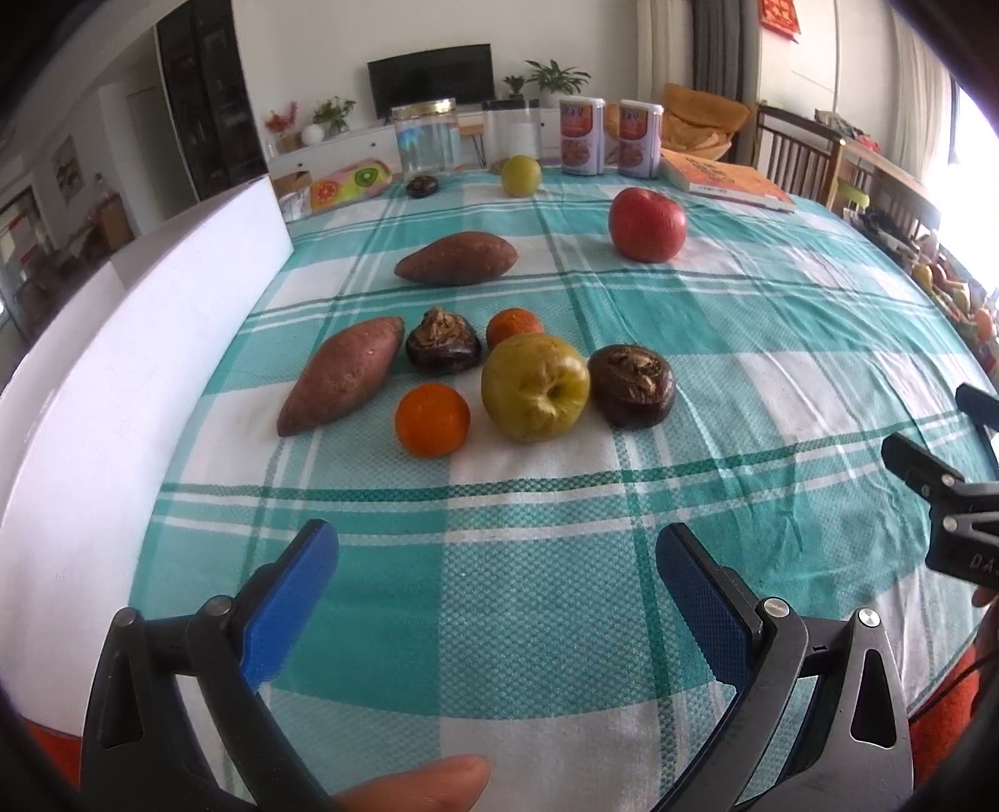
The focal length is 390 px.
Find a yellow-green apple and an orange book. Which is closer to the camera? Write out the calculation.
Yellow-green apple: pixel (536, 388), depth: about 15.4 cm
Orange book: pixel (724, 177), depth: about 42.1 cm
Depths: 15.4 < 42.1
Closer to the camera: yellow-green apple
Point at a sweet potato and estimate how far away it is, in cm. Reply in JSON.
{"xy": [342, 374], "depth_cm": 18.3}
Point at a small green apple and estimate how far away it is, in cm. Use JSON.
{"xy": [521, 175], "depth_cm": 37.5}
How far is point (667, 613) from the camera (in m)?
0.122
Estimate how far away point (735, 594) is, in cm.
6.8
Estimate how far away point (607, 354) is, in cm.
18.1
